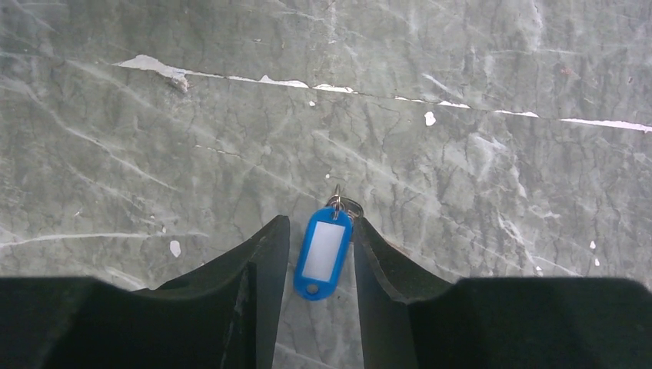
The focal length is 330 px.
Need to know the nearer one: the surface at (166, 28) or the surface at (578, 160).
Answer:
surface at (166, 28)
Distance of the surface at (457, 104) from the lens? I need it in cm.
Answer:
17.4
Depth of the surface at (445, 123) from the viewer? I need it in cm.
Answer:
17.4
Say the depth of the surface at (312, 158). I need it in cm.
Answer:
16.7
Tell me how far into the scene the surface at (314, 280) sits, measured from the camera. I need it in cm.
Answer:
16.9
